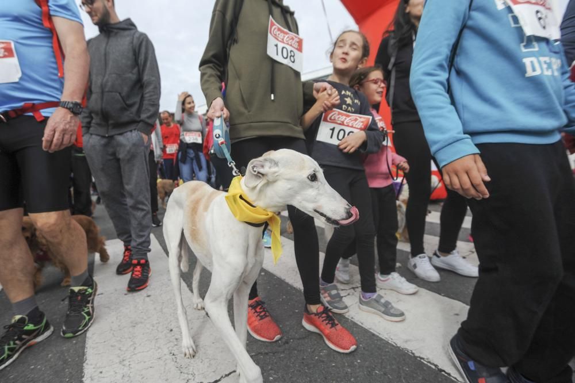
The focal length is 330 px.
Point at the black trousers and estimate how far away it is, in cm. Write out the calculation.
Location: (295, 215)
Opposite edges: (260, 137), (320, 302)
Span in pixels = √((320 - 260)² + (302 - 137)²) = 176 px
True span ≈ 66.4 cm
Distance from the camera = focal length × true span / span in pixels = 330 × 66.4 / 176 = 124.5 cm
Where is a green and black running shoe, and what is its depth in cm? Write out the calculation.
Location: (79, 310)
Opposite edges: (70, 337), (92, 280)
Span in pixels = √((92 - 70)² + (337 - 280)²) = 61 px
True span ≈ 24.8 cm
Distance from the camera = focal length × true span / span in pixels = 330 × 24.8 / 61 = 134.2 cm
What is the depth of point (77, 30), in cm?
125.0
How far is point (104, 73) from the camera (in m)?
1.72
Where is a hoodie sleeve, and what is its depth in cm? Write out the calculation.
Location: (148, 81)
Opposite edges: (143, 33), (149, 133)
Span in pixels = √((149 - 143)² + (133 - 33)²) = 100 px
True span ≈ 54.4 cm
Distance from the camera = focal length × true span / span in pixels = 330 × 54.4 / 100 = 179.5 cm
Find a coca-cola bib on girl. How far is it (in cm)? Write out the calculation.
Location: (340, 125)
Opposite edges: (317, 131), (371, 117)
Span in pixels = √((371 - 317)² + (131 - 117)²) = 56 px
True span ≈ 23.9 cm
Distance from the camera = focal length × true span / span in pixels = 330 × 23.9 / 56 = 140.8 cm
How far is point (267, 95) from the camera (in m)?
1.21
